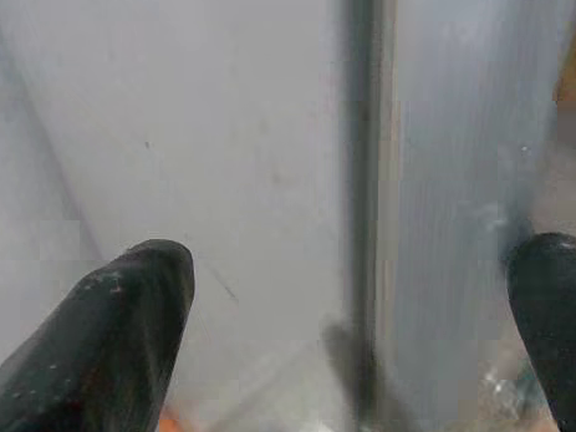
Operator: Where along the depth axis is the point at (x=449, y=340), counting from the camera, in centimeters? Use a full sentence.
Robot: The point at (x=449, y=340) has a depth from the camera of 12.1 centimeters.
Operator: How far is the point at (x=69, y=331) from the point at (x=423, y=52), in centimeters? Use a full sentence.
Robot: The Euclidean distance from the point at (x=69, y=331) to the point at (x=423, y=52) measures 6.8 centimeters.
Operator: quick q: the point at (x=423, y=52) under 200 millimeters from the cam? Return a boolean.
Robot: True
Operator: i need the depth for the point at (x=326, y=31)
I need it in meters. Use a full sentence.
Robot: From the lens, the point at (x=326, y=31) is about 0.102 meters away.
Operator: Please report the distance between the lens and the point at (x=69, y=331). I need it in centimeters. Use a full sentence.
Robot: The point at (x=69, y=331) appears at a camera distance of 6.7 centimeters.
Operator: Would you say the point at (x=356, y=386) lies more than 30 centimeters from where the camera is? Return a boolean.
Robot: False
